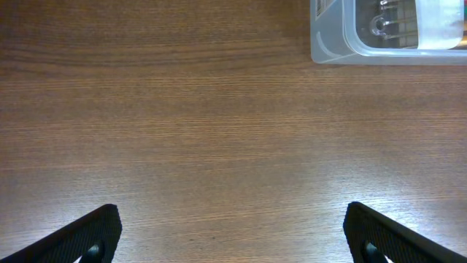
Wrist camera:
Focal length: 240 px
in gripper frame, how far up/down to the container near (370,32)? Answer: 56 millimeters up
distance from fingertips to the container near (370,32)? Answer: about 277 millimeters
